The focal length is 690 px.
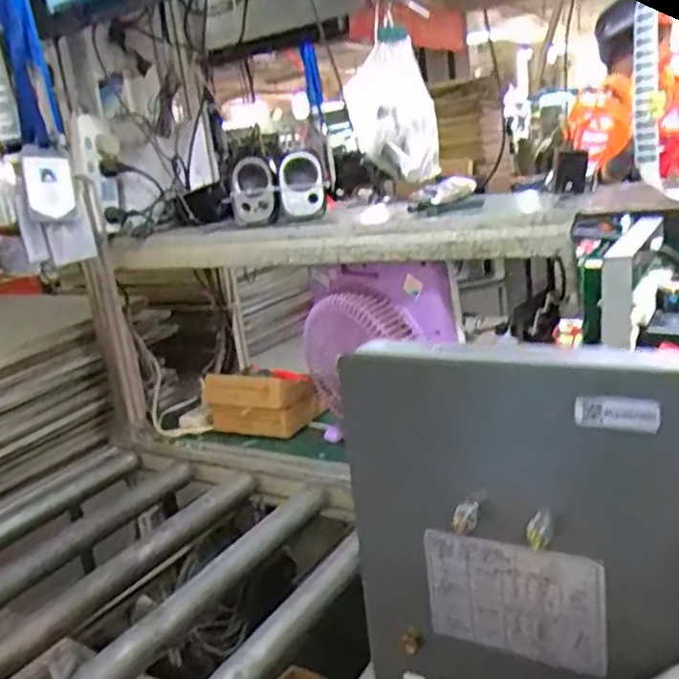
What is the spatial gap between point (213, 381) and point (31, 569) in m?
0.473

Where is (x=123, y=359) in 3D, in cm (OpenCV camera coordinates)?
(-41.5, 3.8, 132.3)

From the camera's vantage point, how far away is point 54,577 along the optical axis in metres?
1.114

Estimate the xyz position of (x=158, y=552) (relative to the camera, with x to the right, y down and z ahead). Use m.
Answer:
(-0.274, 0.322, 1.041)

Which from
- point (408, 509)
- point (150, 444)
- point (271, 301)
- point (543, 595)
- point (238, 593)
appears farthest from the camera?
point (271, 301)

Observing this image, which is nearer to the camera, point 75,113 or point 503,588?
point 503,588

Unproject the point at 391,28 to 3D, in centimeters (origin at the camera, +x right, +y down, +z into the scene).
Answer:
(9.2, -55.1, 121.8)

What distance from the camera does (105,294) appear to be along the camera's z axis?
1.286 m

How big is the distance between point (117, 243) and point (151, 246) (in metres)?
0.071

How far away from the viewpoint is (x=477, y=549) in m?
0.289

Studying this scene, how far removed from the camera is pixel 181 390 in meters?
1.726

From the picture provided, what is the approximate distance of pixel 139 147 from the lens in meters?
1.290

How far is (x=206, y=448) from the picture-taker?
1331mm

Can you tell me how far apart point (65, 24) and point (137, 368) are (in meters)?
0.622

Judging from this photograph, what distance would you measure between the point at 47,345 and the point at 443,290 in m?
0.860

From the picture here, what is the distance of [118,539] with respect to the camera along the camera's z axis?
4.098 ft

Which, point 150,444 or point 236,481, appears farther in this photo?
point 150,444

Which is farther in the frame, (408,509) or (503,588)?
(408,509)

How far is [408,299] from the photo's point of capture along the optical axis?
1.021 meters

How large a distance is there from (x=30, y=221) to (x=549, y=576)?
3.129ft

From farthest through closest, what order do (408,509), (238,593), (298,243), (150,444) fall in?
(238,593) > (150,444) > (298,243) > (408,509)

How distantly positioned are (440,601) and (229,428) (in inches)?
43.74

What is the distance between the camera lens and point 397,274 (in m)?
1.005
